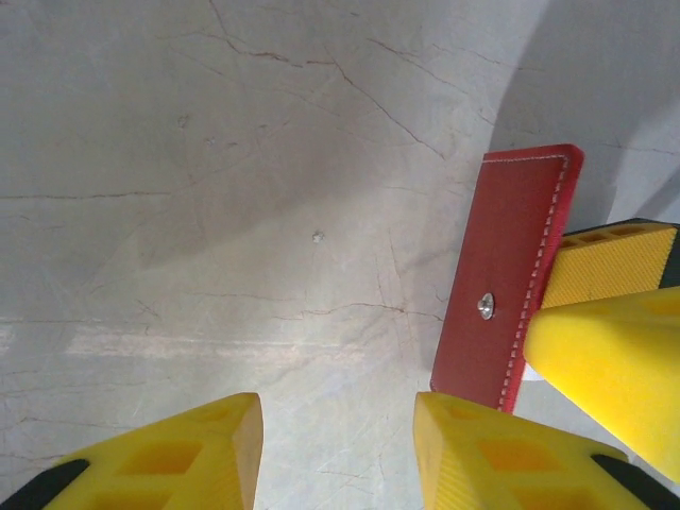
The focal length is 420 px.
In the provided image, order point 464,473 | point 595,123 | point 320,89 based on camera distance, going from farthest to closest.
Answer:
point 595,123 → point 320,89 → point 464,473

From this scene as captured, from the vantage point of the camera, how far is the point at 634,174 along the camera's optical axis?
22.8cm

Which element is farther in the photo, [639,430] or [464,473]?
[639,430]

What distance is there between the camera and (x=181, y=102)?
12.6 centimetres

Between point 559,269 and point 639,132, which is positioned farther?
point 639,132

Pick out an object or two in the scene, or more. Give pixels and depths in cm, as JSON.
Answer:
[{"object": "pale marble-look table", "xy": [214, 159], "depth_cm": 13.5}]

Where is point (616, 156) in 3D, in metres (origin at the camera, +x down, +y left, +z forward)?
(-0.053, -0.149, 0.218)

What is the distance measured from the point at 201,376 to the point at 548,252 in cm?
13.2

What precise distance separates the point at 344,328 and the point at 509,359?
65 millimetres

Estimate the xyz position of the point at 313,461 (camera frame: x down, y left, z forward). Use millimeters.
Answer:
(92, 9, 187)

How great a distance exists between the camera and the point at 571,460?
0.201ft

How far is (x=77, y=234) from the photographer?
12.4 centimetres

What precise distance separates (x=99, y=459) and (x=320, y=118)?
0.390 ft

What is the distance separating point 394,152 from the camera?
0.530 feet

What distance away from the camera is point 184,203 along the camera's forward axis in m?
0.13

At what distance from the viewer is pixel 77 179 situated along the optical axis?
12.0 centimetres

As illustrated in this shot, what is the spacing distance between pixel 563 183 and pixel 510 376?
0.07 m

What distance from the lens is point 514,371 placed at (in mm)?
153
